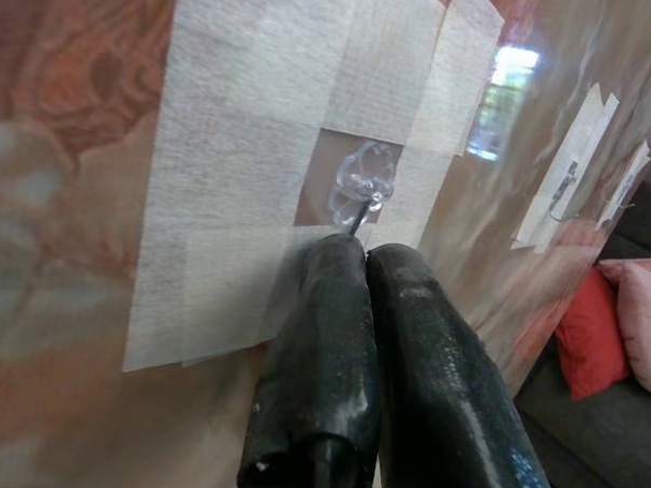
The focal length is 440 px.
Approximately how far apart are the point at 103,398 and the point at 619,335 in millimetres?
1053

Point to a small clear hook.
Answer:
[360,189]

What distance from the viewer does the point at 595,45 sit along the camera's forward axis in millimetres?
191

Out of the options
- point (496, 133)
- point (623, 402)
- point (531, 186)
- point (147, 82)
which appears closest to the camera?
point (147, 82)

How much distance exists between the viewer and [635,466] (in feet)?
2.84

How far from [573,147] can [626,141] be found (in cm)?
14.6

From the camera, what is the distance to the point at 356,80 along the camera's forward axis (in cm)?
9.2

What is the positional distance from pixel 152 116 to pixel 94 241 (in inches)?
0.87

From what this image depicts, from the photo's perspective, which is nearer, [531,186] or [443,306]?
[443,306]

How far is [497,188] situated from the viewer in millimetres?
181

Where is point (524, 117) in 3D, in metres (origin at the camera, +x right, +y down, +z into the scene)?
(0.078, -0.049, 0.167)

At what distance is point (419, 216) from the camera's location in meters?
0.14

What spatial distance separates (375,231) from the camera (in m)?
0.12

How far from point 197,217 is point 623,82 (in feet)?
0.94

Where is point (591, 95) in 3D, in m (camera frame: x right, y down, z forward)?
(0.138, -0.077, 0.222)

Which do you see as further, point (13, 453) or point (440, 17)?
point (440, 17)

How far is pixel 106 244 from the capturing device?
0.07 m

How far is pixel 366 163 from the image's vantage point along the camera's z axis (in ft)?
0.35
